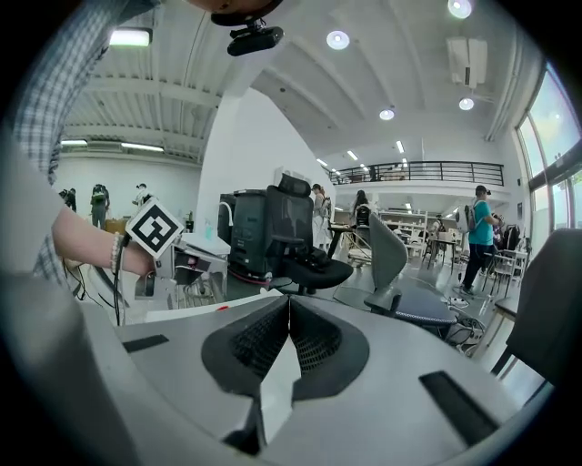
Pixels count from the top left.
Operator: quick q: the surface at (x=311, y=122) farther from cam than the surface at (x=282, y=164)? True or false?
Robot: True
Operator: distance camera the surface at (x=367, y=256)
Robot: 1.08 m
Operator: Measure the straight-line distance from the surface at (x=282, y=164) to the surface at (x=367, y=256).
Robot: 2.68 m
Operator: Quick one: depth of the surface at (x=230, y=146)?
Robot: 1.45 m
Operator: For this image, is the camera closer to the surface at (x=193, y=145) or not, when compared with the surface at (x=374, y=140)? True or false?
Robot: True
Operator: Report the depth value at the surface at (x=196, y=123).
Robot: 2.08 m
